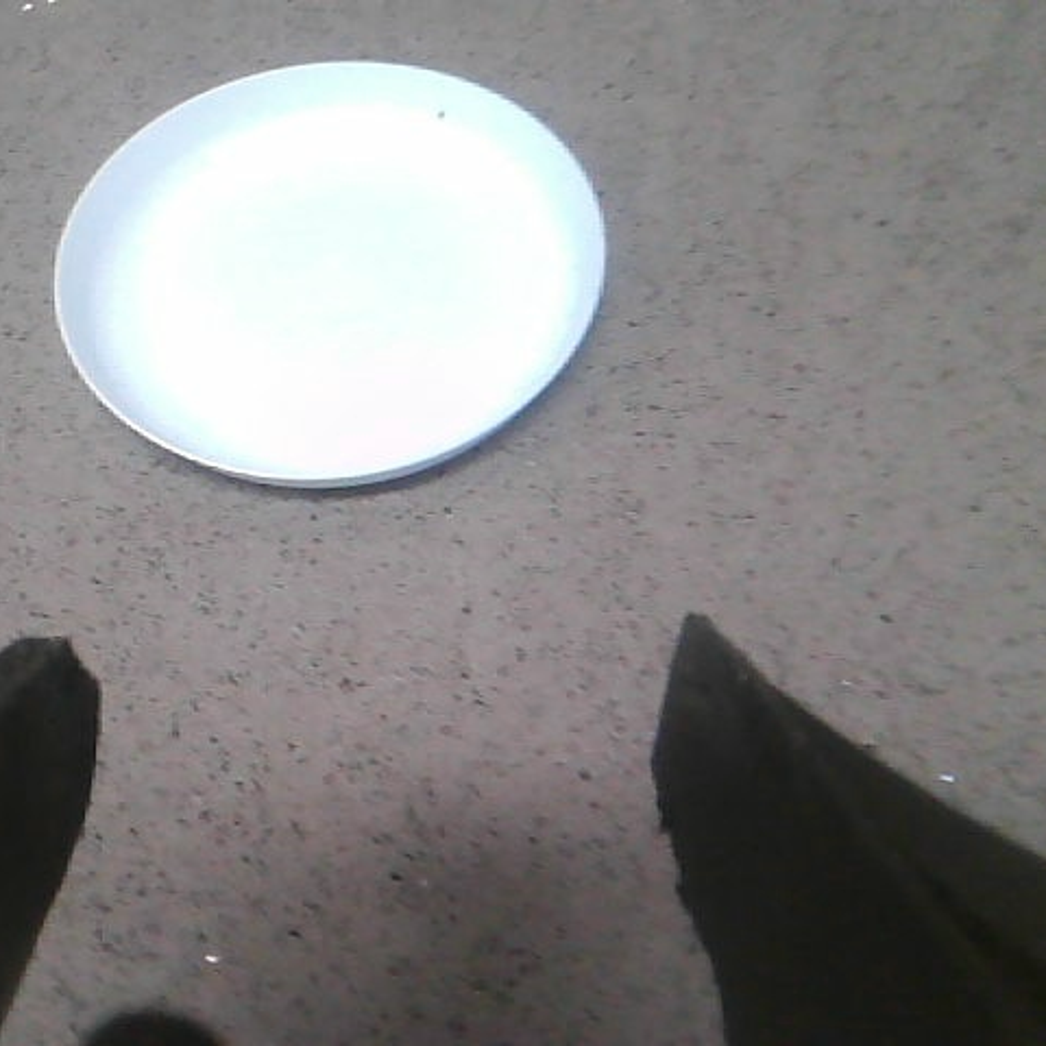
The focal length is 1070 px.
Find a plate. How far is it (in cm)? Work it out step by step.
Position in the image: (334, 266)
Edges: (55, 274), (604, 274)
Apparent size = 604 - 55 = 549 px
Real size ≈ 18.3 cm
Distance from the camera = focal length × real size / apparent size = 1070 × 18.3 / 549 = 35.7 cm
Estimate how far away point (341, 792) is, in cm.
28.2
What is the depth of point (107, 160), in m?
0.421
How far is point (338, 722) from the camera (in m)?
0.292
